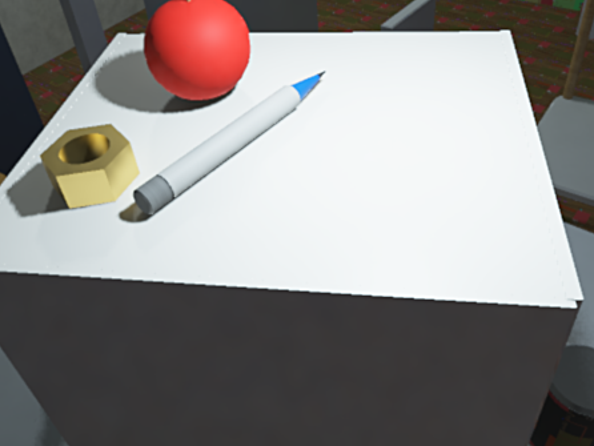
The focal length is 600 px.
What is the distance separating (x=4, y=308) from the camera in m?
0.283

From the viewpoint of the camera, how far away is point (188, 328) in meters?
0.273

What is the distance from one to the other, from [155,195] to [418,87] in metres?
0.167

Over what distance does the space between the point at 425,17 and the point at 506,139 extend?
167.8 centimetres

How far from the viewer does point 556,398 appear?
543 mm

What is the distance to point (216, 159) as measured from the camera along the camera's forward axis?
0.967 feet

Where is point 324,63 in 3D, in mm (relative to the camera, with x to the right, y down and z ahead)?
(17, -101, 371)

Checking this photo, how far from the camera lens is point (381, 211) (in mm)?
271

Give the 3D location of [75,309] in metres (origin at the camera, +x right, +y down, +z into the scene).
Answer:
(-0.102, 0.039, 0.275)

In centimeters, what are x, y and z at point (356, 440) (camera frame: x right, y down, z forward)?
(3.2, 11.5, 32.5)

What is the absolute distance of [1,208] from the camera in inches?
11.51

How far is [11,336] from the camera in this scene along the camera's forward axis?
0.984 ft

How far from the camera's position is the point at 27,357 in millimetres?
313

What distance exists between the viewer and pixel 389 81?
34.9 cm
